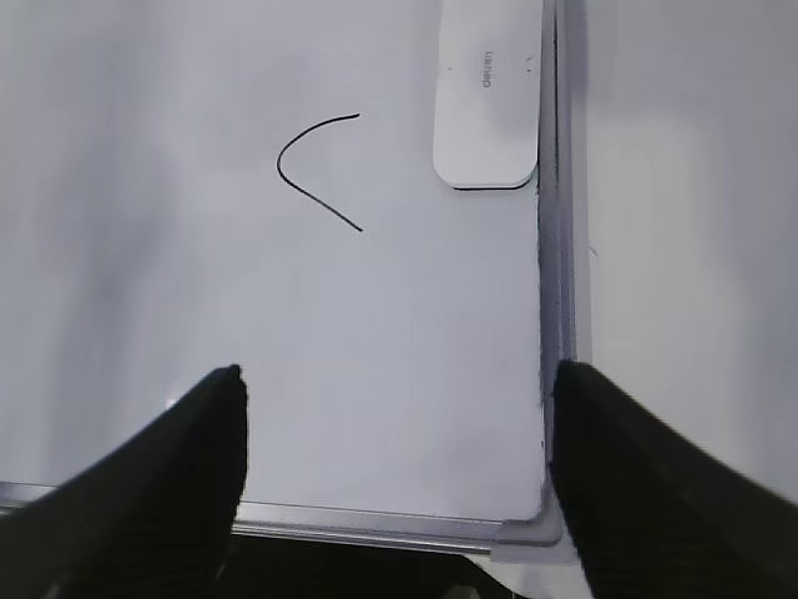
you're the gripper. is the eraser less than 40 centimeters from your fingertips? (Y/N)
Y
